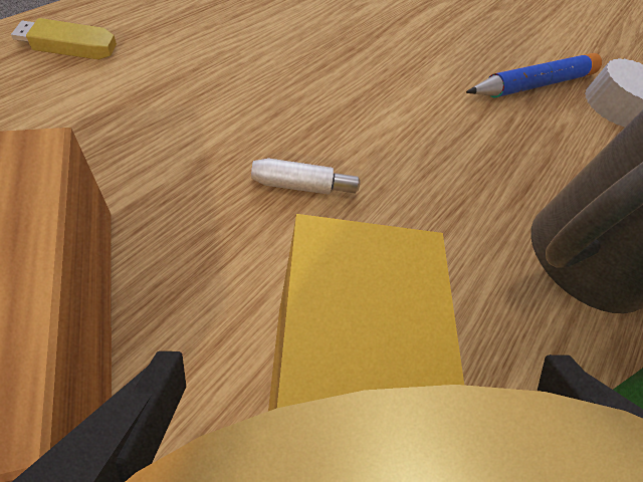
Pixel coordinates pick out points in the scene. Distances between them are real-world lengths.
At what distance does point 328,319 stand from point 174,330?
0.084 metres

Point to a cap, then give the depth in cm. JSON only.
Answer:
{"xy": [618, 91], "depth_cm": 26.5}

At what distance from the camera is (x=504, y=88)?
0.260m

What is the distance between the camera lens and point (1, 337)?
9.6 cm

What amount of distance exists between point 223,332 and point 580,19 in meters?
0.400

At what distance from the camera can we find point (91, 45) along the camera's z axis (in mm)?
223

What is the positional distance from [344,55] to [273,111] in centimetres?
7.7

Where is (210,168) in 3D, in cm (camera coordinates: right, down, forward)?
(-5.5, -3.6, 20.1)

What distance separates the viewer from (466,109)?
25.9 centimetres

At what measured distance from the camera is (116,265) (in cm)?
16.5

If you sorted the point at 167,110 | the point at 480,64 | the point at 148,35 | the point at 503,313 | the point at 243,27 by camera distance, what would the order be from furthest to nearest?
1. the point at 480,64
2. the point at 243,27
3. the point at 148,35
4. the point at 167,110
5. the point at 503,313

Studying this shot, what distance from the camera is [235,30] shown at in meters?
0.266

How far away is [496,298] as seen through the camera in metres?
0.186

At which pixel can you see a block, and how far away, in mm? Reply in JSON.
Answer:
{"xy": [363, 312], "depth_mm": 98}

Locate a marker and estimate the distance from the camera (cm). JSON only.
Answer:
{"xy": [538, 75], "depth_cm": 26.9}

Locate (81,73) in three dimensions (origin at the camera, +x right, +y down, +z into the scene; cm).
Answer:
(-13.1, -9.1, 22.2)

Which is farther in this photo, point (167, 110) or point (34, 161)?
point (167, 110)

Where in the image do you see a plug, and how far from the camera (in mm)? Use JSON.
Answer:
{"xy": [302, 177], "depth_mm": 192}

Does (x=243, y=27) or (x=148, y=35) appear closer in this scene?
(x=148, y=35)

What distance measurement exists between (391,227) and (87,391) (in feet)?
0.320

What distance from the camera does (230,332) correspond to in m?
0.158
